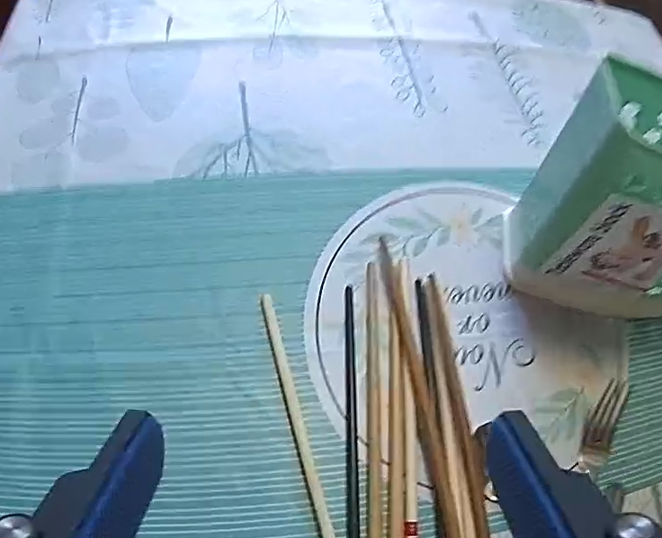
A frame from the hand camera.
Distance of the spot near (639, 203) from the lens, in cm? It's roughly 24.1 centimetres from the lens.
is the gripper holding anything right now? no, nothing
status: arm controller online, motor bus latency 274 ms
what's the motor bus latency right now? the motor bus latency is 274 ms.
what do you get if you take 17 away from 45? 45 minus 17 is 28.
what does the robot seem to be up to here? probably sorting or picking up utensils
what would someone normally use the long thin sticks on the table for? they look like chopsticks, which are used for picking up food.
